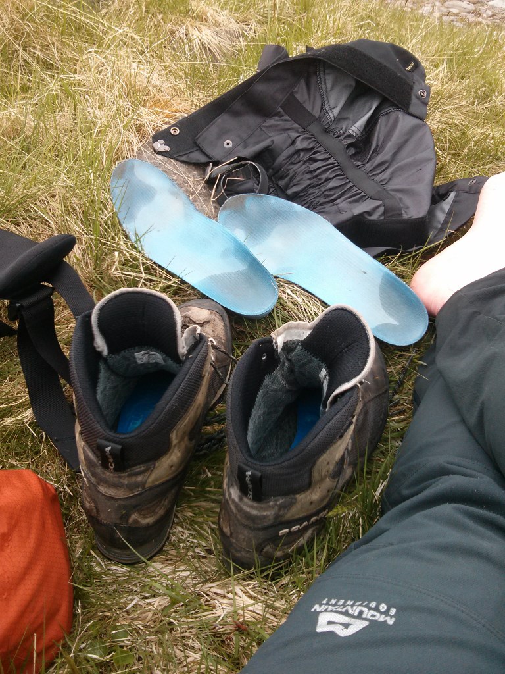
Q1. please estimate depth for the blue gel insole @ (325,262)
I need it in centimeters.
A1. 72.9

